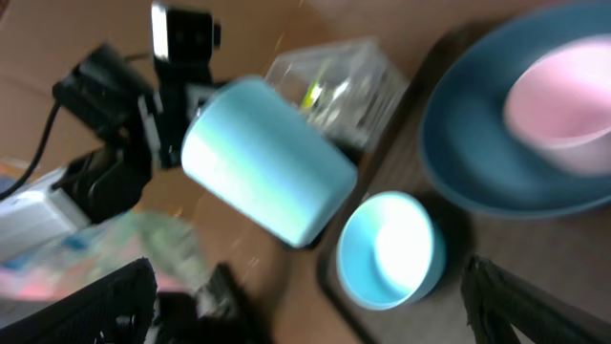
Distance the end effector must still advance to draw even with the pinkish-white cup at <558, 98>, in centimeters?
Around 16.1 centimeters to go.
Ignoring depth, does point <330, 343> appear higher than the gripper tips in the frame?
No.
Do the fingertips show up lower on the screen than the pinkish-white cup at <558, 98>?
Yes.
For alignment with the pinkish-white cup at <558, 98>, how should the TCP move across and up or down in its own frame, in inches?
You'd move 7.5 inches to the right and 1.0 inches up.
